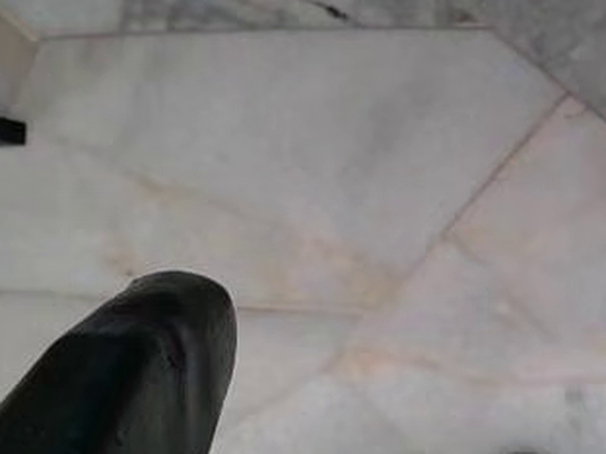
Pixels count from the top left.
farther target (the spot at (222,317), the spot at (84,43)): the spot at (84,43)
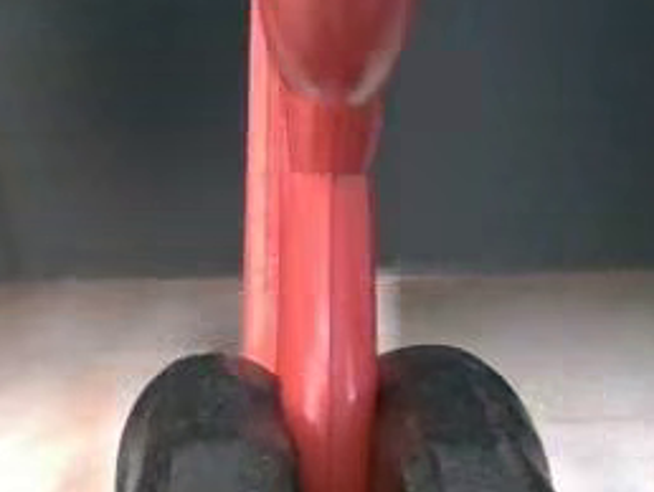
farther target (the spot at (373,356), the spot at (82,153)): the spot at (82,153)
